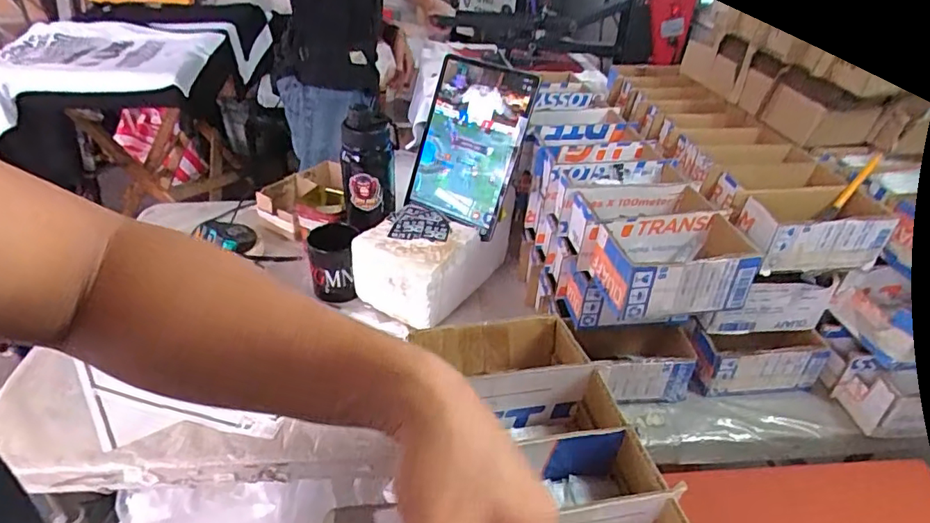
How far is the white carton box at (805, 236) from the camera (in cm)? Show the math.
Edge pixels: (734, 223), (898, 220)
Real size ≈ 20.3 cm
Apparent size = √((898 - 734)² + (223 - 220)²) = 164 px
Focal length ≈ 550 px
Distance = focal length × real size / apparent size = 550 × 20.3 / 164 = 68.1 cm
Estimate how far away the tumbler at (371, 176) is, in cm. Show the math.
Edge pixels: (362, 105), (362, 232)
Real size ≈ 19.0 cm
Apparent size = 232 - 105 = 127 px
Distance = focal length × real size / apparent size = 550 × 19.0 / 127 = 82.3 cm
